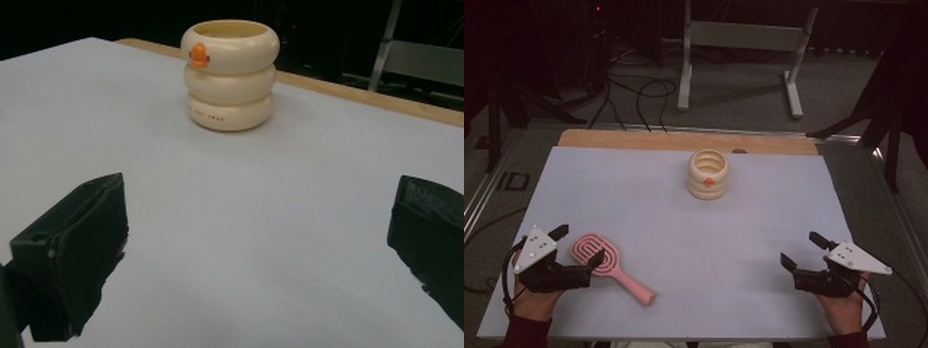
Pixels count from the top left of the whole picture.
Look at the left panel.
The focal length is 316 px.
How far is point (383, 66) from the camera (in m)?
1.579
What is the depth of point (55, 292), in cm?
6.0
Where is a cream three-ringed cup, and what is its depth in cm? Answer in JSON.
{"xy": [231, 74], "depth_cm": 30.8}
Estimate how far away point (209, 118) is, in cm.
33.9
